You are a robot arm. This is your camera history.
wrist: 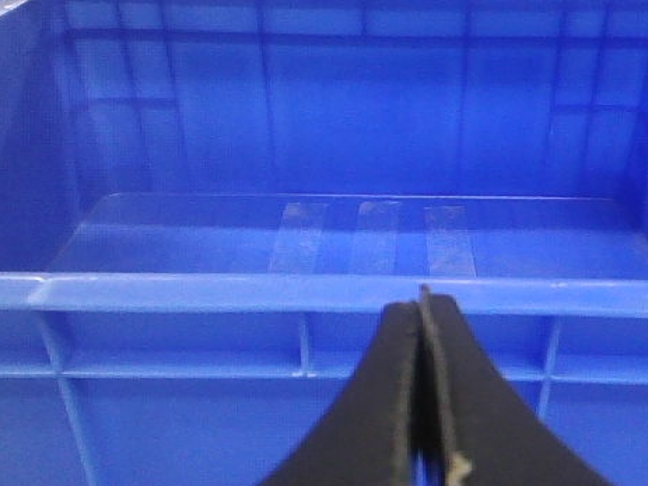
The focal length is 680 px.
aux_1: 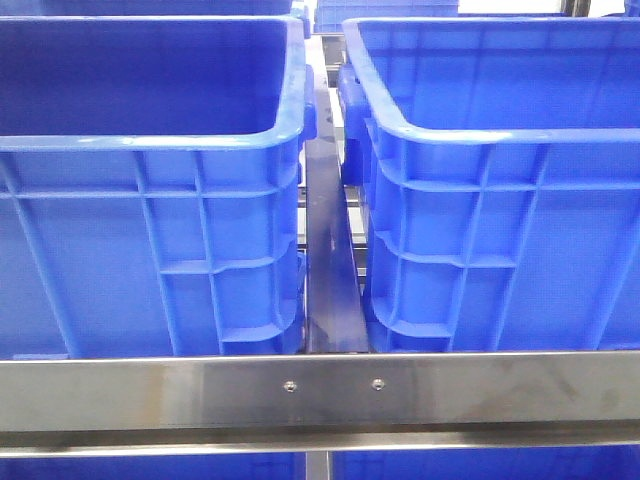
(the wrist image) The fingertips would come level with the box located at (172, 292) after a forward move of 55 millimetres.
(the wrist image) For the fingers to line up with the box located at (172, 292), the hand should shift 62 millimetres left.
